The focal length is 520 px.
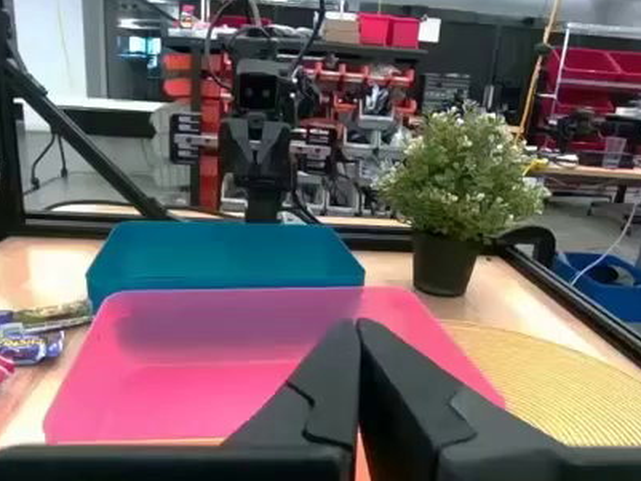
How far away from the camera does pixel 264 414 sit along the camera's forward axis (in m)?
0.065

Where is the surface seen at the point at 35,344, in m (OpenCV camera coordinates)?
(-0.236, 0.086, 0.418)

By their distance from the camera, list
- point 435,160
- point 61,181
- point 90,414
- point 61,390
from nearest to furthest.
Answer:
1. point 61,390
2. point 90,414
3. point 435,160
4. point 61,181

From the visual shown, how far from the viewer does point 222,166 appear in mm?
557

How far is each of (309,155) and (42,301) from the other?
32.8 cm

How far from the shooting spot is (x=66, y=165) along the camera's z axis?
11.425ft

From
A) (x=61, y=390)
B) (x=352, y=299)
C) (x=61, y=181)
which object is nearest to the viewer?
(x=61, y=390)

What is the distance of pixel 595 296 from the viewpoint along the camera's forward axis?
2.388 meters

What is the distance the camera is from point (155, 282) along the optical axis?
0.441 m

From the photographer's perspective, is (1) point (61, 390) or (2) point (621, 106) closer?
(1) point (61, 390)

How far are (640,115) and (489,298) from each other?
354.4 centimetres

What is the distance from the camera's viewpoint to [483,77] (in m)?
3.682

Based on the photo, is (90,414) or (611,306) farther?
(611,306)

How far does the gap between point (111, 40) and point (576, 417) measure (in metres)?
4.376

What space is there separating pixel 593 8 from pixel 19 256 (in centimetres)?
486.1

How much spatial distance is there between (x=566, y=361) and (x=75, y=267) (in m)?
0.559

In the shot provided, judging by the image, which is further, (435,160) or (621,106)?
(621,106)

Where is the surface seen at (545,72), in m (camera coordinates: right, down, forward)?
(1.526, -1.138, 3.567)

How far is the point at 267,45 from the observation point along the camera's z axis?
60.3cm

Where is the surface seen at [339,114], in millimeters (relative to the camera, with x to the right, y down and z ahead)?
(76, -513, 2121)

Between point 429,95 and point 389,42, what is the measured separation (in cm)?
149.5

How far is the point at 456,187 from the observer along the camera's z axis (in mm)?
544

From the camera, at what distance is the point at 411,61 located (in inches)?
84.27
